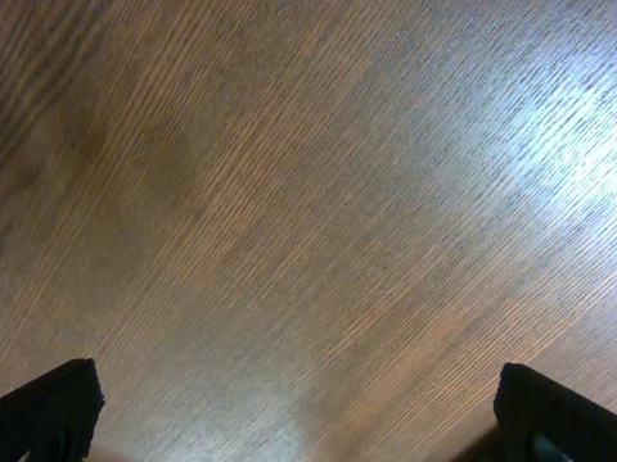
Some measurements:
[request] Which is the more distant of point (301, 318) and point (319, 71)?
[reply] Point (301, 318) is the more distant one.
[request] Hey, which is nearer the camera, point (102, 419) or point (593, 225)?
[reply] Point (593, 225) is in front.
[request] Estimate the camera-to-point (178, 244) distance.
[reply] The camera is 216 millimeters from point (178, 244).
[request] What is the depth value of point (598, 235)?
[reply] Roughly 224 millimeters from the viewpoint.
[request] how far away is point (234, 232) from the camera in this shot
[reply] 215 millimeters or so.
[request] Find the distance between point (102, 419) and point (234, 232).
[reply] The distance is about 162 millimeters.
